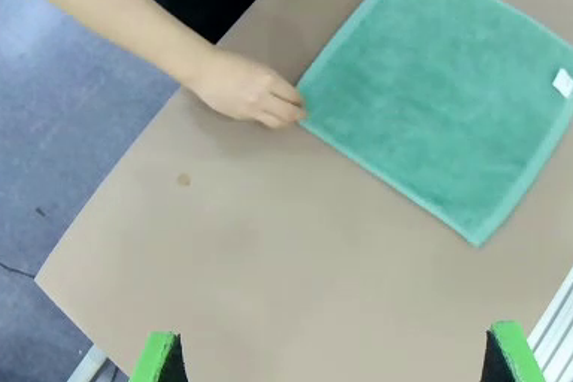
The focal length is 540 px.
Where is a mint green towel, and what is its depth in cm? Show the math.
Location: (433, 91)
Opposite edges: (346, 22), (545, 160)
Apparent span = sqrt((545 - 346)^2 + (160 - 22)^2) = 242 px
Real span ≈ 34.5 cm
Depth = focal length * real span / apparent span = 540 * 34.5 / 242 = 77.0 cm
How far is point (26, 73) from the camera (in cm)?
185.7
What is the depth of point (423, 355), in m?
0.652
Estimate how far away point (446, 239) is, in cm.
68.8
